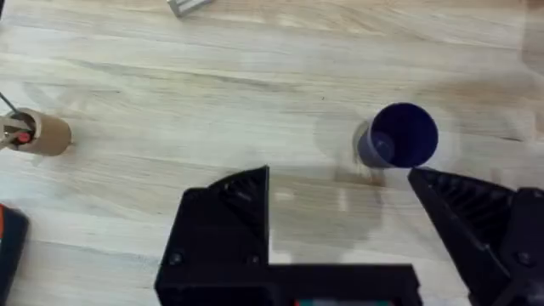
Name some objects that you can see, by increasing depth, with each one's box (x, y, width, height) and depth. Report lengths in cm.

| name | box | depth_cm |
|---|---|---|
| dark blue plastic cup | [357, 103, 82, 65] | 41.3 |
| brown cylindrical holder | [8, 108, 63, 48] | 43.0 |

